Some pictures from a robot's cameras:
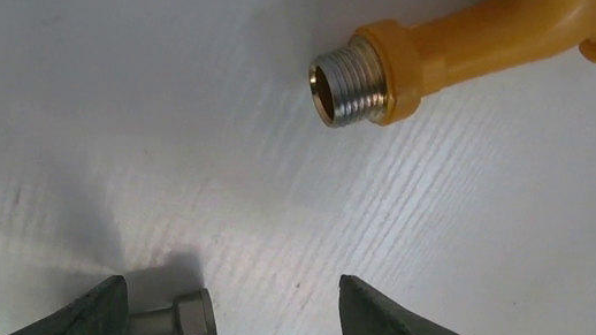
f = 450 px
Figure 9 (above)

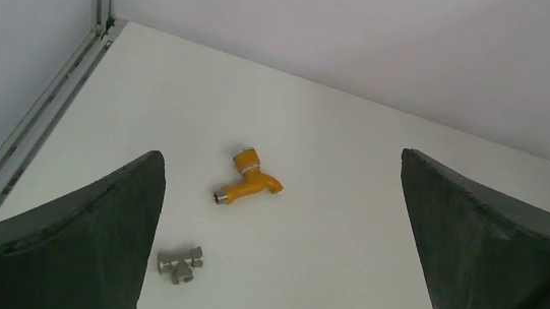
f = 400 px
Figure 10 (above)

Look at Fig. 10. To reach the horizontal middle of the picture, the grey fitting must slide right.
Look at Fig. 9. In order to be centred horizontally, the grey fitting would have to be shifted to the right.
